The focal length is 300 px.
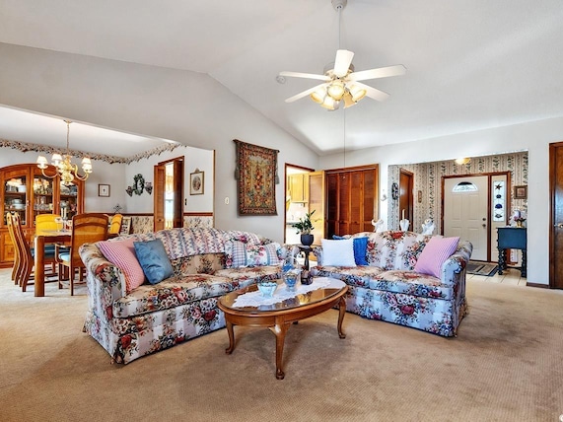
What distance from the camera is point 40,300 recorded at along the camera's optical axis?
3487mm

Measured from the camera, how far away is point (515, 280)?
4897 millimetres

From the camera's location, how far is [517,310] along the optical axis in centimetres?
334

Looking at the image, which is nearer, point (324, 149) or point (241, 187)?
point (241, 187)

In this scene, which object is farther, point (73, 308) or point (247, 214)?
point (247, 214)

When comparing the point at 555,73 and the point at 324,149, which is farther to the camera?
the point at 324,149

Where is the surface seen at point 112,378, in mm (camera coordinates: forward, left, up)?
(1898, 1099, -1086)

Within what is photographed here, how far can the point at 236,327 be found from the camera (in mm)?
2762

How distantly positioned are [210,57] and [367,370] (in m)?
3.76

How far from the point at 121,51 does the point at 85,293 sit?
9.91 ft

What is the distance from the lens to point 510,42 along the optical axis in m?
2.99

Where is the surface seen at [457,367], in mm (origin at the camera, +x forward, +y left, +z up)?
(2082, -1227, -1088)

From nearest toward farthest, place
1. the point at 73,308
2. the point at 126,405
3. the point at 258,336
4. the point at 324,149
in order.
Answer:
the point at 126,405 < the point at 258,336 < the point at 73,308 < the point at 324,149

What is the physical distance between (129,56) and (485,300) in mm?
5174

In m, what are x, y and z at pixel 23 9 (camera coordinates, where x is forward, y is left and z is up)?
(2.27, 2.02, 1.58)

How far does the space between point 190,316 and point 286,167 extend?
3811 millimetres

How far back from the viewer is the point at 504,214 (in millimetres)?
6503

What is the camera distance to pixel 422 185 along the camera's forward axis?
7363mm

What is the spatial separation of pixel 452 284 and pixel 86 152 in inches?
287

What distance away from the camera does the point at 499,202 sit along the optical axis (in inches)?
259

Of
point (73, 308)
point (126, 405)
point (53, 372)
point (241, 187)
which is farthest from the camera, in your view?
point (241, 187)

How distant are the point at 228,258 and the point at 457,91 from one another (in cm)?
360

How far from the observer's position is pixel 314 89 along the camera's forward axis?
278cm
